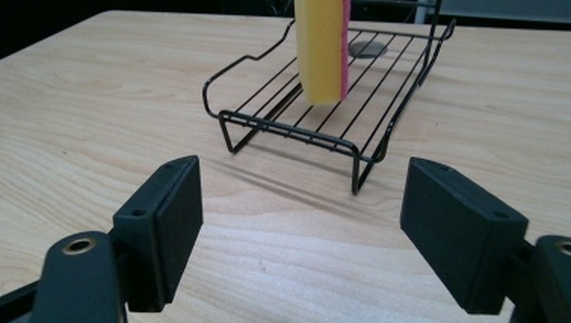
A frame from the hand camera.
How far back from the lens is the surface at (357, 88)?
Roughly 333 millimetres.
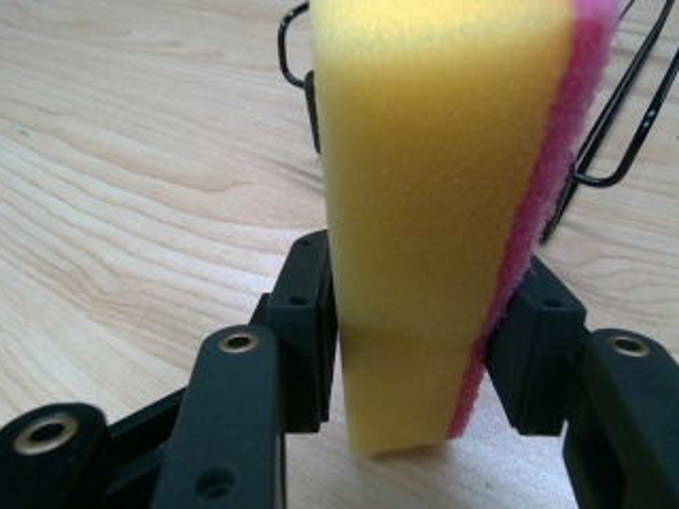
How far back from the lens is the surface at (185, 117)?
Roughly 255 millimetres.
